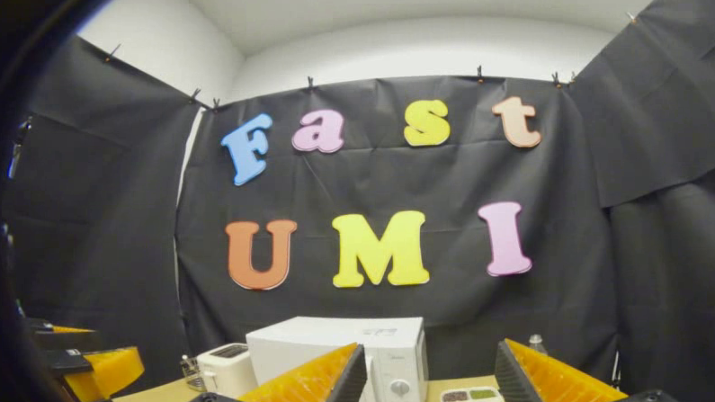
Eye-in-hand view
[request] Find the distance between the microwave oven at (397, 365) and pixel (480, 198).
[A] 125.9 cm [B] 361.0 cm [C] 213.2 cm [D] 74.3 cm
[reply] [D]
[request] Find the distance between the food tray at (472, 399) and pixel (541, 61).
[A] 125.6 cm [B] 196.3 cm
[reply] [B]
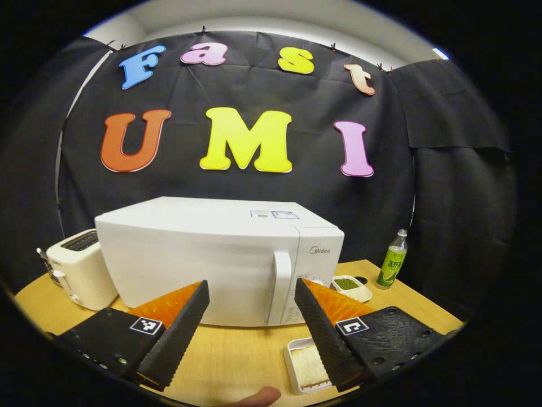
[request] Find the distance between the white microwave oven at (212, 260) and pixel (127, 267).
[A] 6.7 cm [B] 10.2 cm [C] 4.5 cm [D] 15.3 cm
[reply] [D]
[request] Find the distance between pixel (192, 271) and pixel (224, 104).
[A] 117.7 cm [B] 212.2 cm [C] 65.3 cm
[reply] [C]
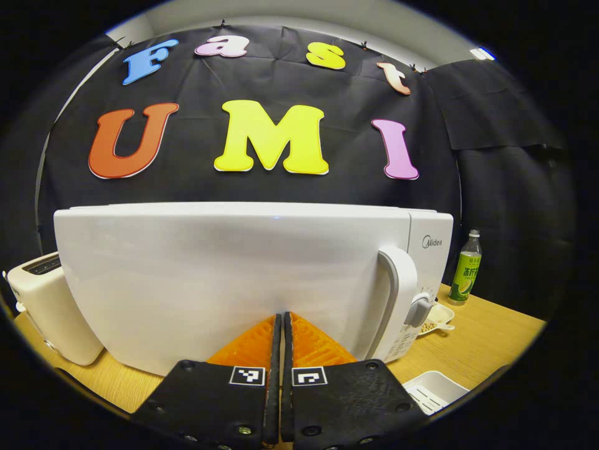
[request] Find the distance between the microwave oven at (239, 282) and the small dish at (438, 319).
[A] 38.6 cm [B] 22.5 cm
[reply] [A]
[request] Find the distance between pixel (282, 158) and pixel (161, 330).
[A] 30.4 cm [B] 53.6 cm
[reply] [B]
